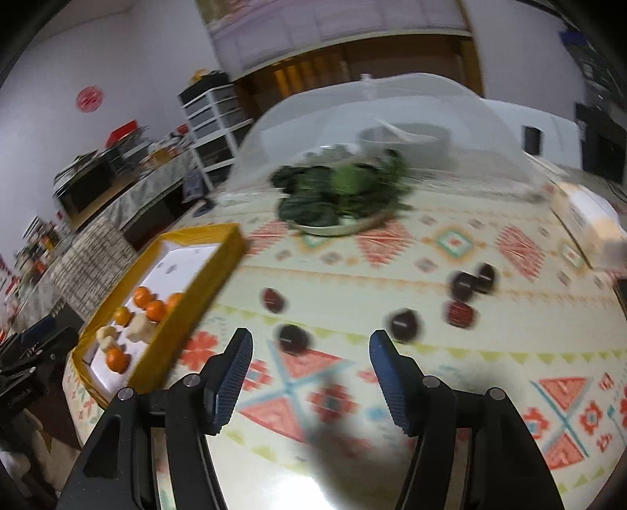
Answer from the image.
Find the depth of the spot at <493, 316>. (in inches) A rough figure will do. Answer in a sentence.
The distance from the camera to the spot at <493, 316> is 7 in.

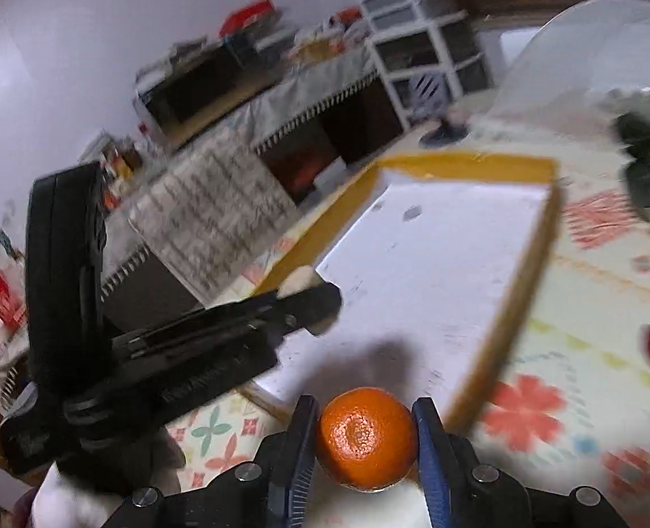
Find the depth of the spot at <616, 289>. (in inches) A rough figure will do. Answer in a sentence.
The distance from the camera to the spot at <616, 289> is 8 in.

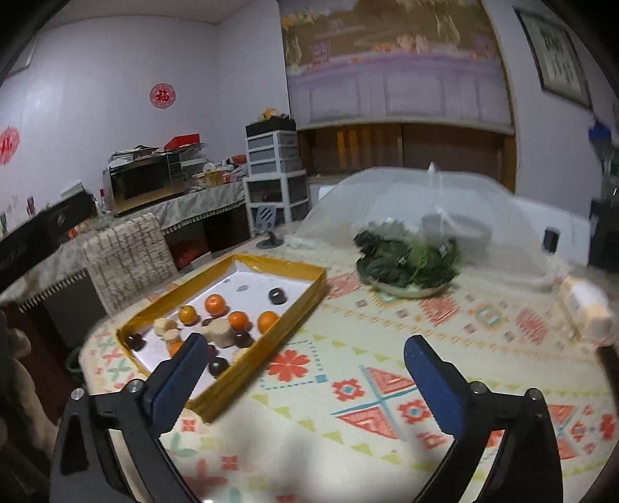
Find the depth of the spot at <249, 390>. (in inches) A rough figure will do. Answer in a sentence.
The distance from the camera to the spot at <249, 390> is 10 in.

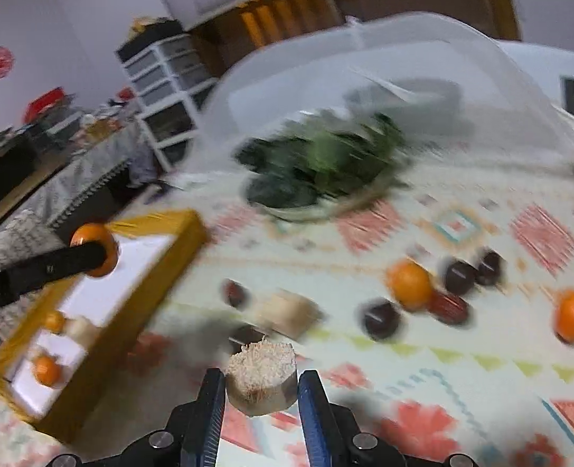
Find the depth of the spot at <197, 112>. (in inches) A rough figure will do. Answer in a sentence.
The distance from the camera to the spot at <197, 112> is 57 in.

